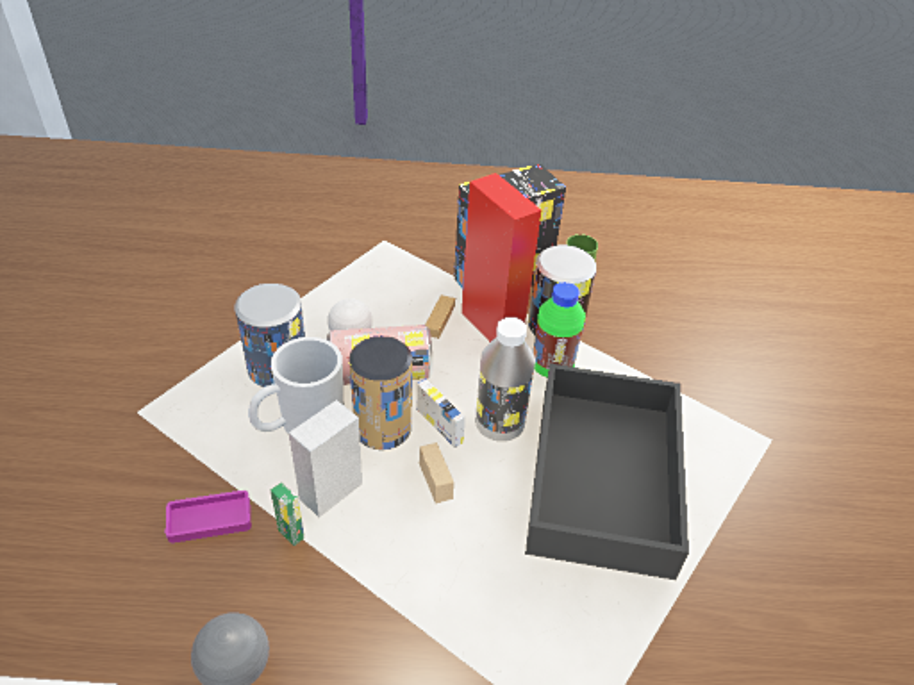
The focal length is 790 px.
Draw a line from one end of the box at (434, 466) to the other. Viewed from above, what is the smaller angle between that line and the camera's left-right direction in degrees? 70 deg
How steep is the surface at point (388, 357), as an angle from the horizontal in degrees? 0 deg
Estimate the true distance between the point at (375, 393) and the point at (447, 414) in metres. 0.10 metres
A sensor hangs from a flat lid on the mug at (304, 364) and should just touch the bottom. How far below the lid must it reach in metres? 0.09 metres
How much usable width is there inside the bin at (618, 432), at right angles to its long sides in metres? 0.14 metres
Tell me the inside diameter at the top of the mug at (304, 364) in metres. 0.07 metres
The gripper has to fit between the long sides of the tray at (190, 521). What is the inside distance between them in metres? 0.04 metres
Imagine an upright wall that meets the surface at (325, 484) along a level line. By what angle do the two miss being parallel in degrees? 0 deg
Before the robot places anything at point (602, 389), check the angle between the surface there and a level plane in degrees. 90 deg
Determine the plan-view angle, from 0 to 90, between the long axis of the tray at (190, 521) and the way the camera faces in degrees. 75 deg
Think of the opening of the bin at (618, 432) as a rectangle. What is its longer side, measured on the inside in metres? 0.21 metres
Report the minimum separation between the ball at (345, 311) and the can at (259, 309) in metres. 0.04 metres
